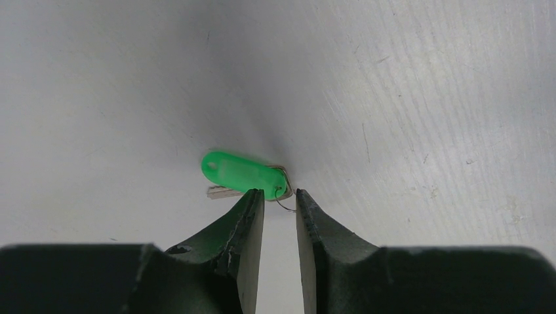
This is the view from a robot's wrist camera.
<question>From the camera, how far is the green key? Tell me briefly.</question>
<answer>6.3 inches.</answer>
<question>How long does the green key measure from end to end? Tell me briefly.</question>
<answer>Roughly 2.0 inches.</answer>
